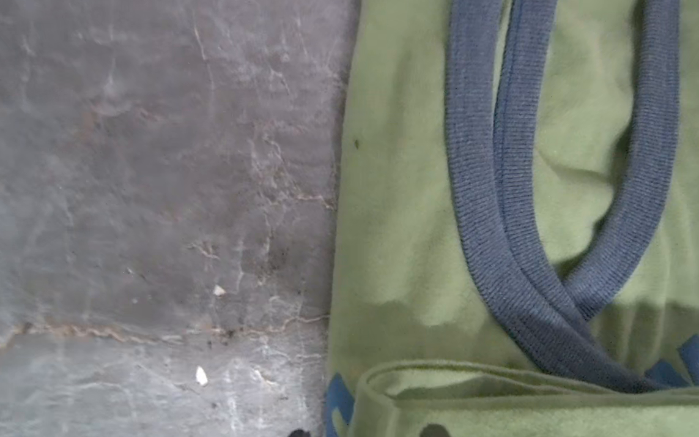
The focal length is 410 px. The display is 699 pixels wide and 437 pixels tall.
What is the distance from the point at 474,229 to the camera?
12.8 centimetres

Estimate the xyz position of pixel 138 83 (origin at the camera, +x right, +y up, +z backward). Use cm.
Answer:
(-6.0, 3.6, -12.1)

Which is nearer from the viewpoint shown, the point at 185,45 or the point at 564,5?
the point at 185,45

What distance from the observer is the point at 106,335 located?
11.6cm

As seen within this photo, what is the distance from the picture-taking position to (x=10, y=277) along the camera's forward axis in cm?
11.2

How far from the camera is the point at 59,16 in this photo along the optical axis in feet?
0.384

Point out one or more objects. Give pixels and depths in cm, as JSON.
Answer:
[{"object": "table", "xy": [34, 191], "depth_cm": 11.4}]

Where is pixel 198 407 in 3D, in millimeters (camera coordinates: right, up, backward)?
(-44, -52, -121)

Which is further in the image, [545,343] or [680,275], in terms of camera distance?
[680,275]

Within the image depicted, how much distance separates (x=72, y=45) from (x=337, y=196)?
8.4 cm

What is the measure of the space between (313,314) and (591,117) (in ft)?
0.389

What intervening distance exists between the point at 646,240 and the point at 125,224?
173mm

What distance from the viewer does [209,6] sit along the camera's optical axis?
127 mm

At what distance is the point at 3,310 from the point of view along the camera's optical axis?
0.364 ft

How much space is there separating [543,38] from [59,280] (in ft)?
0.532

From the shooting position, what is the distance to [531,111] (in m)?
0.135

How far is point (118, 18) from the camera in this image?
12.1cm
